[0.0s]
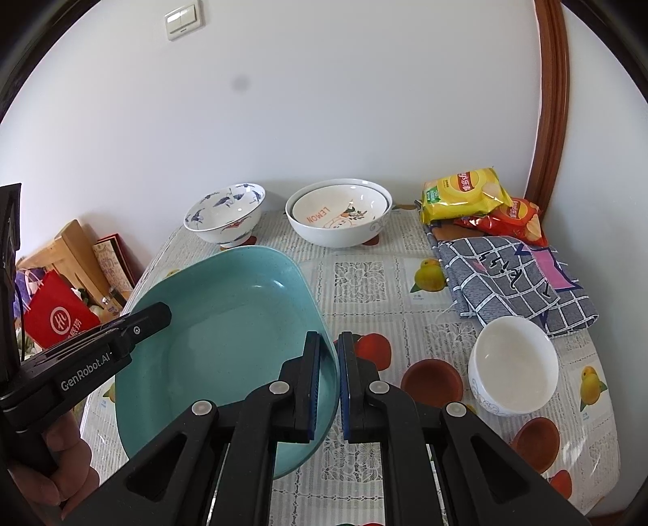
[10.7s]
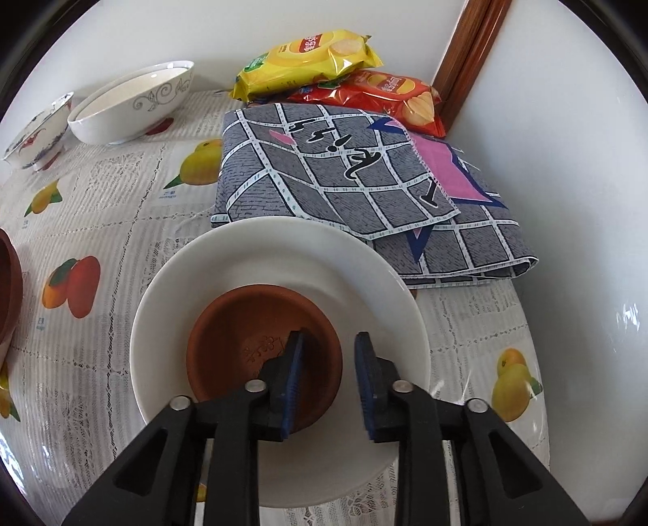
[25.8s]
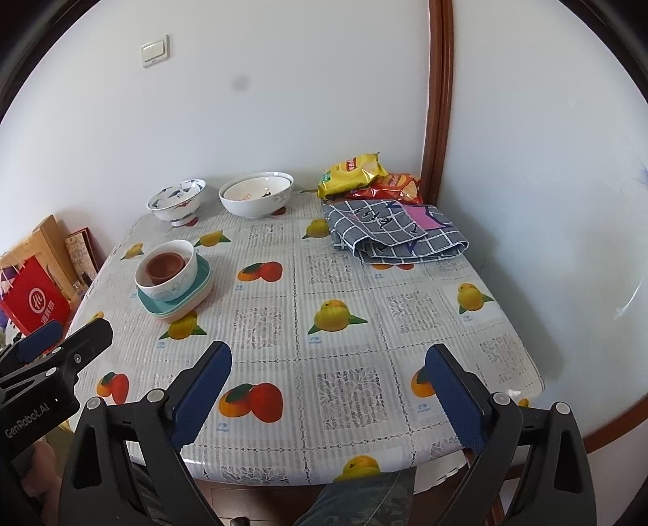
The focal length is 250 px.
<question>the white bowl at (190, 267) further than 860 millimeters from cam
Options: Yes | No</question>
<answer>No</answer>
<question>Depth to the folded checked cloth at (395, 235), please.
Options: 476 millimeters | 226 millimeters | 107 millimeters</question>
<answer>476 millimeters</answer>
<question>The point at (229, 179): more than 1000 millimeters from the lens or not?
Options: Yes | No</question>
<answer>No</answer>
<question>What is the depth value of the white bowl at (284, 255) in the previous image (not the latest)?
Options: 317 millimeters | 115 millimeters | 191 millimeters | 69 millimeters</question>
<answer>115 millimeters</answer>
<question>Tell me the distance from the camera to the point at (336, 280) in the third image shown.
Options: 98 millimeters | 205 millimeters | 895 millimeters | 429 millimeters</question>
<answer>429 millimeters</answer>
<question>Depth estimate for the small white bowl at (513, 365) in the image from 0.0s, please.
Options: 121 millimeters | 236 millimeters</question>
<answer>236 millimeters</answer>
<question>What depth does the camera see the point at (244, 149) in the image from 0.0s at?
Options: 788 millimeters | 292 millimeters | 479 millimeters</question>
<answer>479 millimeters</answer>
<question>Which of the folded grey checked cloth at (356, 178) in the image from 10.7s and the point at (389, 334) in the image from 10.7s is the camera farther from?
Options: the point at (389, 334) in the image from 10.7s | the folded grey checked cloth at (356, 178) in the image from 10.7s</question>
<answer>the folded grey checked cloth at (356, 178) in the image from 10.7s</answer>
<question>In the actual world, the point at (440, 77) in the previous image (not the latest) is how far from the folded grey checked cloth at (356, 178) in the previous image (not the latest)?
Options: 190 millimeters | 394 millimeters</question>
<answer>394 millimeters</answer>
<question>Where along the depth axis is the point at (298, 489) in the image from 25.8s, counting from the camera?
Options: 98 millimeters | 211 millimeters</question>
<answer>211 millimeters</answer>
